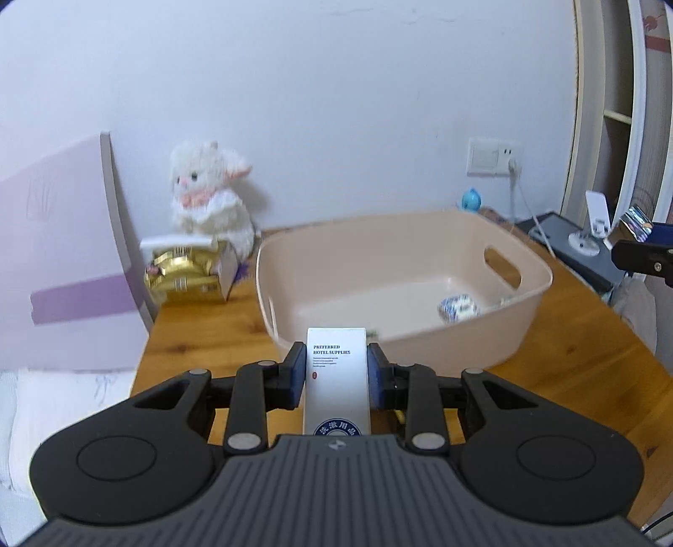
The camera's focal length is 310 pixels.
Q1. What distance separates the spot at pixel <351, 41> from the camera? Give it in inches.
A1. about 18.8 inches

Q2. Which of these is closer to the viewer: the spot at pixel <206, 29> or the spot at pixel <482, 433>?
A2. the spot at pixel <482, 433>

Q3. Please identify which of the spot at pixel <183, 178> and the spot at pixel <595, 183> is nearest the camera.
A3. the spot at pixel <183, 178>

